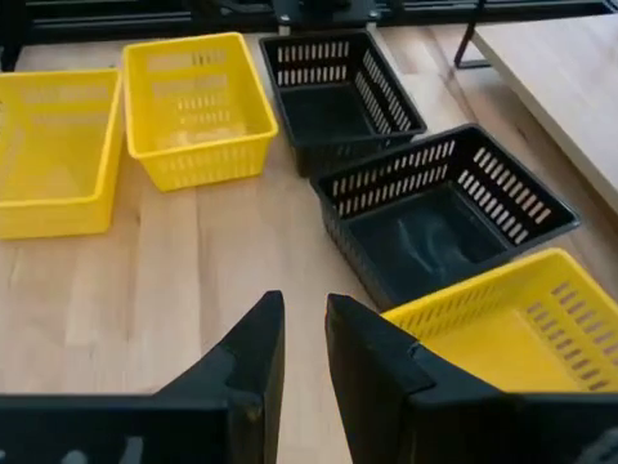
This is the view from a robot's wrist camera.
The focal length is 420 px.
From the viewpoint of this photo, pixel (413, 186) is 36.6 centimeters away.
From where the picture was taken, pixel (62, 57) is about 46.1 centimeters away.
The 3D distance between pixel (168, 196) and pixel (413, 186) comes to 21.1 centimeters.
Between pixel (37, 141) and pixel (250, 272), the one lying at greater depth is pixel (37, 141).
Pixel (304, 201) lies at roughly 36.0 centimeters from the camera.
